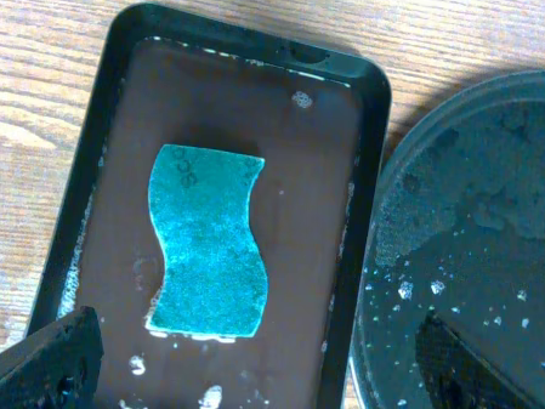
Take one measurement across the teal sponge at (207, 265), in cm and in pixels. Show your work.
True span ≈ 11.6 cm
Opposite edges: (207, 337), (208, 149)
Span in pixels = √((208 - 207)² + (337 - 149)²) = 188 px
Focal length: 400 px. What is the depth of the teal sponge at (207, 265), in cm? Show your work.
Distance from the camera = focal length × true span / span in pixels = 400 × 11.6 / 188 = 24.7 cm
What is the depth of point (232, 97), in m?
0.282
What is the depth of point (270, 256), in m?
0.272
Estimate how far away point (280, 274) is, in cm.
27.2
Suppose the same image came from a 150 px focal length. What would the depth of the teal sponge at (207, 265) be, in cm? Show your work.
Distance from the camera = focal length × true span / span in pixels = 150 × 11.6 / 188 = 9.3 cm
